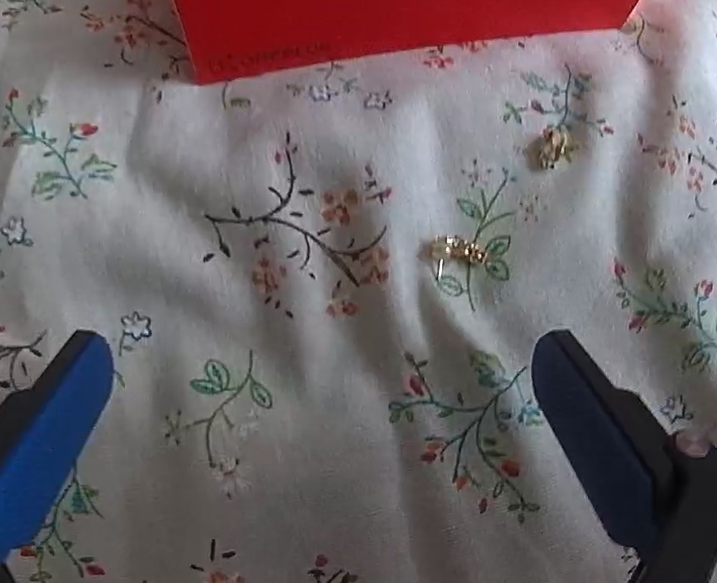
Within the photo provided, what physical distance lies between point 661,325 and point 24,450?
0.17 meters

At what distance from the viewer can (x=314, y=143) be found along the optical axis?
152 mm

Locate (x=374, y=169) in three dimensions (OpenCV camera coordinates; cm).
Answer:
(0.5, -3.6, 15.2)

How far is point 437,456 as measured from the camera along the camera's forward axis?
0.447ft

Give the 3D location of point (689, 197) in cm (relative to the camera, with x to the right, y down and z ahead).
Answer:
(12.0, -2.8, 15.7)

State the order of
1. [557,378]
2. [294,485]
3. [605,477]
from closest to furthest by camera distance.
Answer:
[605,477] < [557,378] < [294,485]

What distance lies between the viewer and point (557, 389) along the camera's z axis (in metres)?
0.10

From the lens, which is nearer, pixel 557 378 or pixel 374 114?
pixel 557 378

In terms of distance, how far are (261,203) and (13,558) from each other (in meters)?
0.13

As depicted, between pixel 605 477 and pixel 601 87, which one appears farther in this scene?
pixel 601 87

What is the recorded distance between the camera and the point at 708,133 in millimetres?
164

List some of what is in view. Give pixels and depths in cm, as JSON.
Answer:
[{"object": "small gold earring", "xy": [457, 250], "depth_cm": 15.0}]

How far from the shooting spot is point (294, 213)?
0.15m

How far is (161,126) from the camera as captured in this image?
151 mm

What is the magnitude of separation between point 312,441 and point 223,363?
1.25 inches

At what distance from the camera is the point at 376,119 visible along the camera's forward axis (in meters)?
0.15

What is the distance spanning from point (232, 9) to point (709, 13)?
220mm

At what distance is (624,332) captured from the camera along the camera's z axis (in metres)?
0.15
